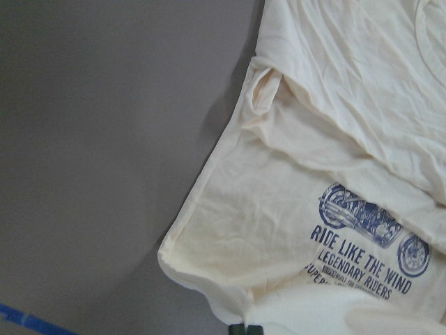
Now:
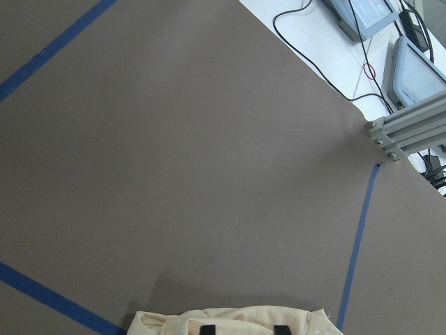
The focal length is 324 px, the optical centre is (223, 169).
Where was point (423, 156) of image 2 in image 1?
out of view
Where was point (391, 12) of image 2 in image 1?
out of view
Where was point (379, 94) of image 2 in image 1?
out of view
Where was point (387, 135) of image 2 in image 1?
out of view
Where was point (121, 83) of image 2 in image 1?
out of view
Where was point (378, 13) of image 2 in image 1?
out of view
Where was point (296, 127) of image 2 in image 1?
out of view
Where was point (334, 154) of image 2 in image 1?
out of view
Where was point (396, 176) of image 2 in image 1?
out of view
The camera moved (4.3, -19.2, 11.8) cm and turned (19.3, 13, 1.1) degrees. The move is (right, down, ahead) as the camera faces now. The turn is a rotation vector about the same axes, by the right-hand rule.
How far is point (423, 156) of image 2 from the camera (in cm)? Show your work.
Match in image 1: out of view, so can't triangulate
Depth by eye ≈ 73.0 cm
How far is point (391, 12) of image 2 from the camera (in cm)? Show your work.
Match in image 1: out of view, so can't triangulate
Depth by eye ≈ 83.2 cm
